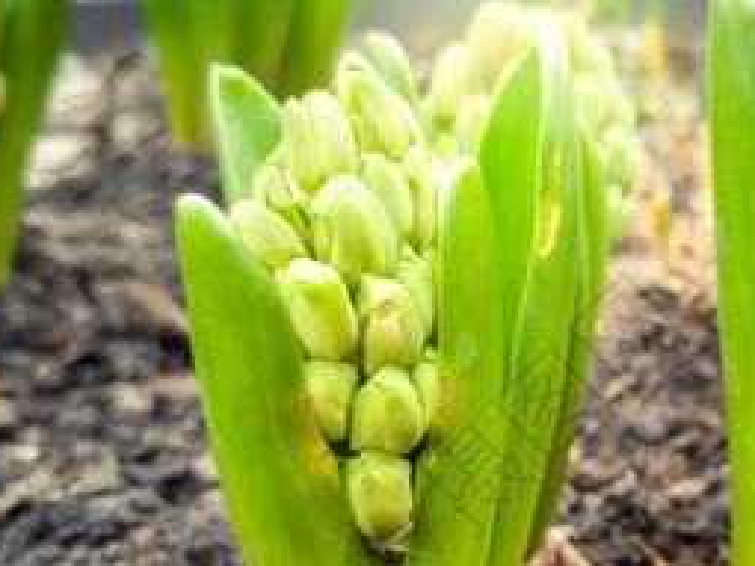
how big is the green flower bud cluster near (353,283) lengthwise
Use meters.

The longest measurement of the green flower bud cluster near (353,283) is around 0.067 meters.

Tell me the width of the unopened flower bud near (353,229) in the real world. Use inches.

Measured across, the unopened flower bud near (353,229) comes to 0.4 inches.

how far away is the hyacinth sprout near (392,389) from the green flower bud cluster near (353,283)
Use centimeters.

The green flower bud cluster near (353,283) and the hyacinth sprout near (392,389) are 1.6 centimeters apart.

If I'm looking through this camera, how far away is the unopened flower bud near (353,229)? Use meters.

The unopened flower bud near (353,229) appears at a camera distance of 0.201 meters.

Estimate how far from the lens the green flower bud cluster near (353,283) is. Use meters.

The depth of the green flower bud cluster near (353,283) is 0.205 meters.

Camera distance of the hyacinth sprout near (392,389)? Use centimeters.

In this image, the depth of the hyacinth sprout near (392,389) is roughly 20.4 centimeters.

